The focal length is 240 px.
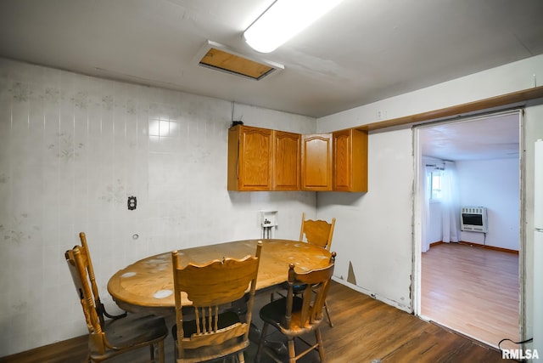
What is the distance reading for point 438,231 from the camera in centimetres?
670

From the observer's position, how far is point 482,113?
7.68ft

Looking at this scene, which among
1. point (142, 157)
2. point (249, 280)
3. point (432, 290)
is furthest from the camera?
point (432, 290)

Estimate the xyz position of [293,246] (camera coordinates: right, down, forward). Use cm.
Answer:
(24, 71, 262)

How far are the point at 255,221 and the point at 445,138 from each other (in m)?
3.34

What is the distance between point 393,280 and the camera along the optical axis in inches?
117

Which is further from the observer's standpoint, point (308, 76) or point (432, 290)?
point (432, 290)

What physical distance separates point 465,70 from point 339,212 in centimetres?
221

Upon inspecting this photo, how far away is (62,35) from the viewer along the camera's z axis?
1.72m

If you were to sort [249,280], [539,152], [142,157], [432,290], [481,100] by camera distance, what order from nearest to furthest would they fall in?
[249,280] < [539,152] < [481,100] < [142,157] < [432,290]

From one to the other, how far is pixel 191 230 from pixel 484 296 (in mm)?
4049

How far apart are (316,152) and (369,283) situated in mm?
1917

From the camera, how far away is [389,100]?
288 centimetres

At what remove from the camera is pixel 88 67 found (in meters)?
2.19

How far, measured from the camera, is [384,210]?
3090mm

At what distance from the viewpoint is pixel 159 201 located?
267 centimetres

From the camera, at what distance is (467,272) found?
4395 millimetres

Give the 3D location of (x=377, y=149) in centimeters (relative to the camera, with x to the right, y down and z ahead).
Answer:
(142, -43, 321)

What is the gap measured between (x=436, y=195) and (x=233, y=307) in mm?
6656

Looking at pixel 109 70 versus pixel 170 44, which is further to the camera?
pixel 109 70

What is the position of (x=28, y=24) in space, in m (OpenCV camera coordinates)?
(-1.61, -1.04, 1.59)

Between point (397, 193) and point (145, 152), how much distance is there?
298 cm

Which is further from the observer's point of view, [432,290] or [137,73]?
[432,290]
